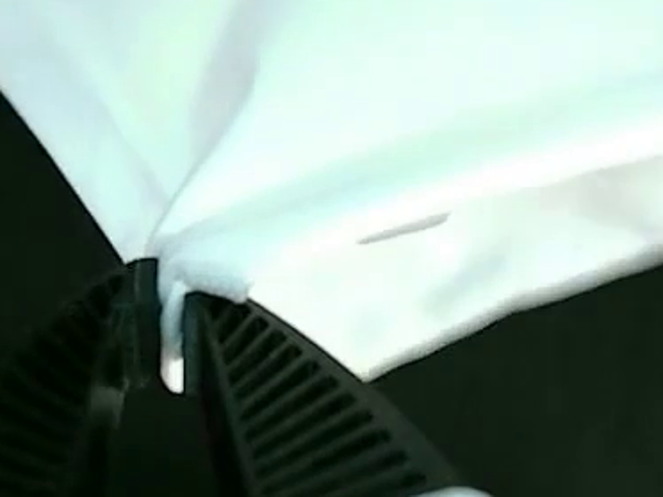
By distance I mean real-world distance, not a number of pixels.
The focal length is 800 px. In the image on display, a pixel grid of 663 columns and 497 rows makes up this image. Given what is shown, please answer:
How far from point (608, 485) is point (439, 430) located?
0.167 feet

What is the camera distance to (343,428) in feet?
0.32

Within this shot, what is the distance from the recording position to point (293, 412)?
3.95 inches

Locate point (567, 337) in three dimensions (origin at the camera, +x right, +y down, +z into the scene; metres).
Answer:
(0.062, 0.023, 0.225)

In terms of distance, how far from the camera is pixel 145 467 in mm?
240

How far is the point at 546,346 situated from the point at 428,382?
3.3 cm

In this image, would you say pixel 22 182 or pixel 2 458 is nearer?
pixel 2 458

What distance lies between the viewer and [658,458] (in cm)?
23.9

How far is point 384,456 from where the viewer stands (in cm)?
9.4

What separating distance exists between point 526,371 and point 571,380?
1.2 centimetres

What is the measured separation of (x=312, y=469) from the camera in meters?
0.09

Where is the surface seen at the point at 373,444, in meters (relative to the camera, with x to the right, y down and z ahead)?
(0.005, 0.023, 0.096)

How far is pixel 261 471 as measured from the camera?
0.09 m

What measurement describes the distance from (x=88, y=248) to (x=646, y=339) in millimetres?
150

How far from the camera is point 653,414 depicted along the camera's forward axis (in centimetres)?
23.4

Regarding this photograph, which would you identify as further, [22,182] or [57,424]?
[22,182]
